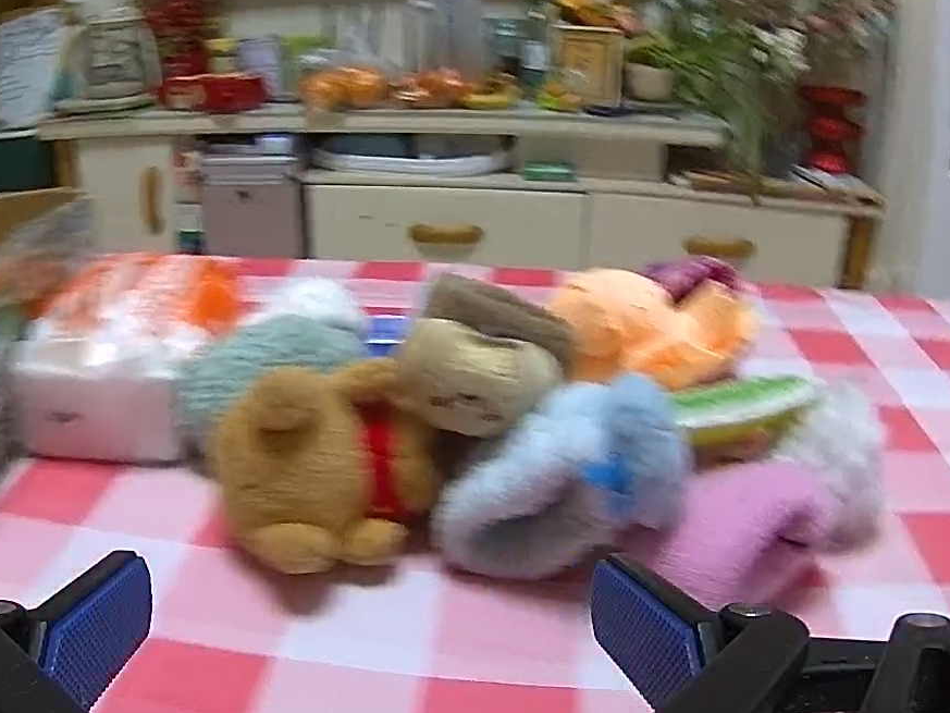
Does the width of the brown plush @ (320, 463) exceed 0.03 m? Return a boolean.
true
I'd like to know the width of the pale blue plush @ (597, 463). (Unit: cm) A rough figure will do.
4 cm
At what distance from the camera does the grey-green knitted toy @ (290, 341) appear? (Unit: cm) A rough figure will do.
29 cm
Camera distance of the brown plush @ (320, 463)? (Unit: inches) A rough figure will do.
9 in
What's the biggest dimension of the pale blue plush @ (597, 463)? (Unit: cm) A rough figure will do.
8 cm
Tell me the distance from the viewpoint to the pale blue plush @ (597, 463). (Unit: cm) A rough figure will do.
20 cm
